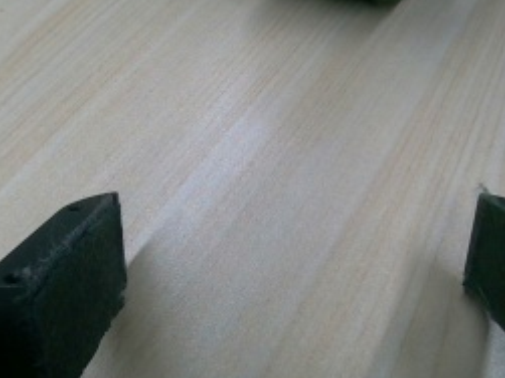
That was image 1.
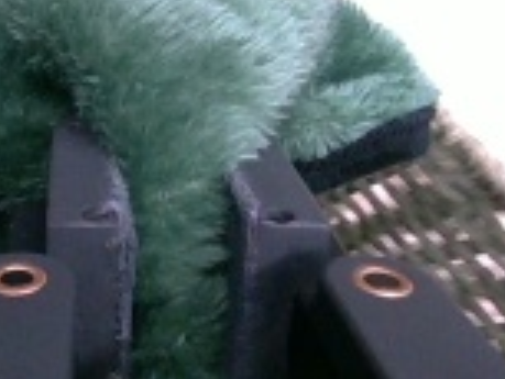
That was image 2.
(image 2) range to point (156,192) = 3.5 inches
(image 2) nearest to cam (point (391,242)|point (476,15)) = point (391,242)
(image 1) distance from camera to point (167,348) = 3.8 inches
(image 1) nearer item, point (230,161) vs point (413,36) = point (230,161)
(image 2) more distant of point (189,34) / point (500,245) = point (500,245)
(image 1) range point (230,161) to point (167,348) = 2.0 inches
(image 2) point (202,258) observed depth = 3.4 inches
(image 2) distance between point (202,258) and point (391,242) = 6.4 inches
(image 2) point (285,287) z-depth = 3.2 inches
